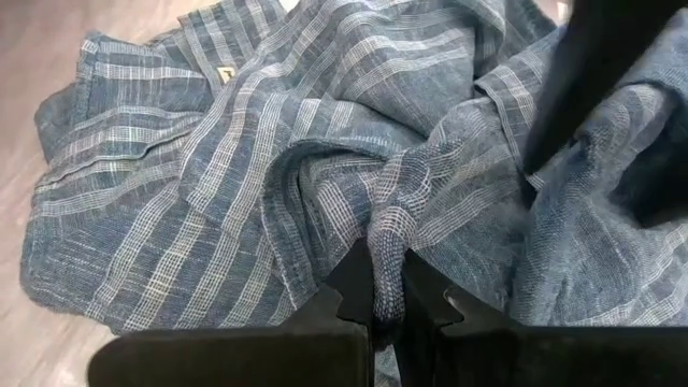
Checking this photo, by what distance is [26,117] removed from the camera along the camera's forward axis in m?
0.209

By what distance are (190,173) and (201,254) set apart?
3.8cm

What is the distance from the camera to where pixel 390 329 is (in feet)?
0.260

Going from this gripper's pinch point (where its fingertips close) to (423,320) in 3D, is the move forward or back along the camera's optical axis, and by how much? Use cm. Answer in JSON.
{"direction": "back", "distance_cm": 4.4}

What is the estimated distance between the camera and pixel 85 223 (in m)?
0.167

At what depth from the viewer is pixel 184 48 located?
244mm

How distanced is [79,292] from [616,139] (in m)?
0.222

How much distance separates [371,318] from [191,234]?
0.123 meters

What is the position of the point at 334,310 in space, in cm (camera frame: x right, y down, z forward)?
(-0.2, 2.1, 6.3)

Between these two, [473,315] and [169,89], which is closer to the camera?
[473,315]

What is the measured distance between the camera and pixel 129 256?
15.8 cm

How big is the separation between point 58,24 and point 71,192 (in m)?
0.144

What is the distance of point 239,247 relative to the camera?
0.158 metres

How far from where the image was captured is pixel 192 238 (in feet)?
0.526

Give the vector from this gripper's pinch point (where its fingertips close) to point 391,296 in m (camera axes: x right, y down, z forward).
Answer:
(0.000, 0.003, -0.031)

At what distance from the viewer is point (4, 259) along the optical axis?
0.182m

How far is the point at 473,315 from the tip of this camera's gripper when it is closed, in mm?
50

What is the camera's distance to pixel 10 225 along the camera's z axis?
18.8cm

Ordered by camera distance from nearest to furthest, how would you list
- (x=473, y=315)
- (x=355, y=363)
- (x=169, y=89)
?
(x=355, y=363)
(x=473, y=315)
(x=169, y=89)

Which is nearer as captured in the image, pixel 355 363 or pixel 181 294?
pixel 355 363

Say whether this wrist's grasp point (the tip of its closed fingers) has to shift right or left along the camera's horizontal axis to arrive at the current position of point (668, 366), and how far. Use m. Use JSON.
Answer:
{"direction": "right", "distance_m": 0.023}

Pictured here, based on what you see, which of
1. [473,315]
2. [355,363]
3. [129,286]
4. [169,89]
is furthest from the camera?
[169,89]

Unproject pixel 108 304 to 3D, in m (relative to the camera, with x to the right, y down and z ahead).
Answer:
(-0.106, 0.048, 0.153)

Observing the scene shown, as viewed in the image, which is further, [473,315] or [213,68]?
[213,68]

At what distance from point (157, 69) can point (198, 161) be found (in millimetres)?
107

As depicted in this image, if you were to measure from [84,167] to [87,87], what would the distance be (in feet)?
0.192

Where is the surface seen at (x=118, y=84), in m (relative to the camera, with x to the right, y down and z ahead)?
(-0.142, -0.070, 0.214)
